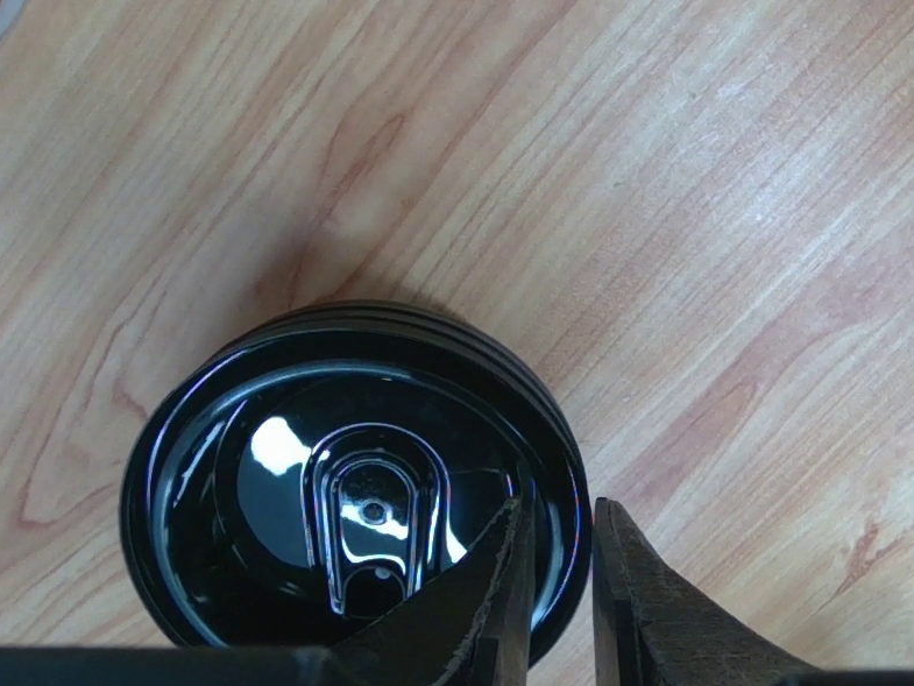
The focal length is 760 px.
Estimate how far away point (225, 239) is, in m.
0.159
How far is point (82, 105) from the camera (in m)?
0.147
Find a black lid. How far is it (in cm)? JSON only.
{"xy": [337, 452], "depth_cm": 14.7}
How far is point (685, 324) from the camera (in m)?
0.178
